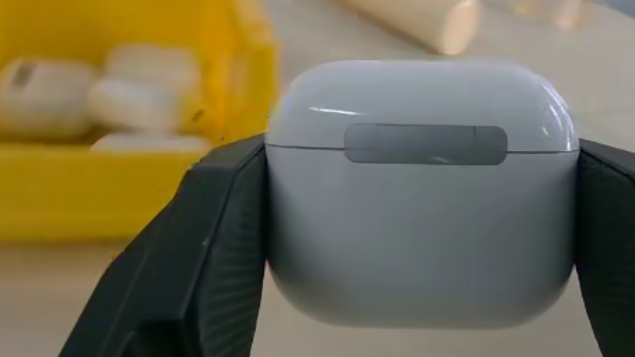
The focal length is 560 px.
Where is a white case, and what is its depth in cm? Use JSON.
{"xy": [423, 189], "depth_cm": 8.5}
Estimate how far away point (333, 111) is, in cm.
8.6
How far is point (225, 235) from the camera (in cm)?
6.8
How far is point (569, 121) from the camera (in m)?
0.087
